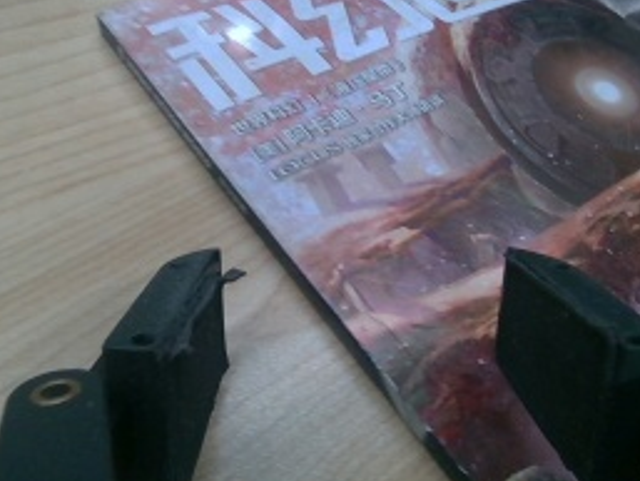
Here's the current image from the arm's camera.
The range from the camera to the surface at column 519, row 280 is 3.4 in.
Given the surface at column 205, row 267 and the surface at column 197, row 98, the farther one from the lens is the surface at column 197, row 98.
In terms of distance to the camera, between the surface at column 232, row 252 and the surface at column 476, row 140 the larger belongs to the surface at column 476, row 140.
